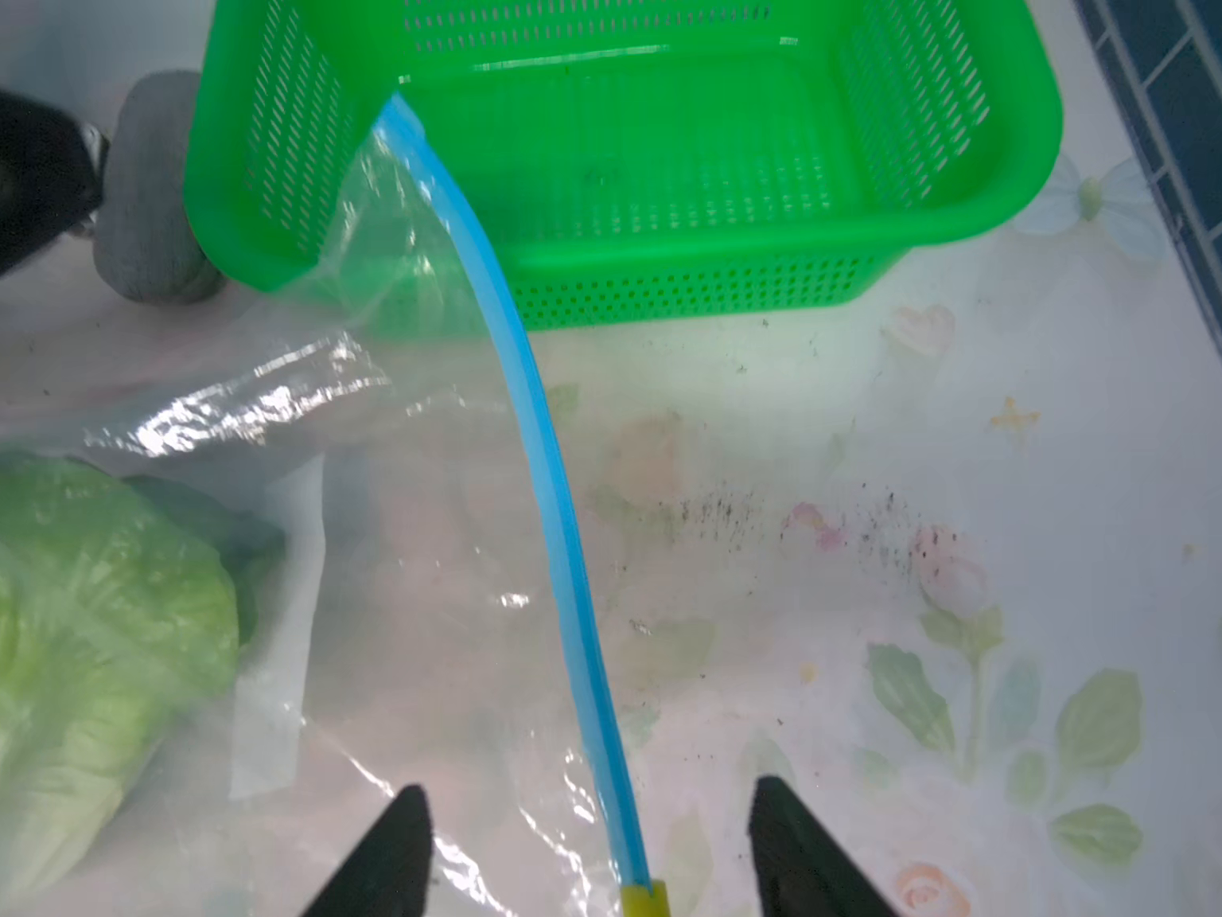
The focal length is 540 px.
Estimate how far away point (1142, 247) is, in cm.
31.5
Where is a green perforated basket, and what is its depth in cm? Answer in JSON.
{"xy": [694, 157], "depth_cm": 34.5}
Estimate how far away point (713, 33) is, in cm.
36.0
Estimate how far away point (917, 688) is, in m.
0.254
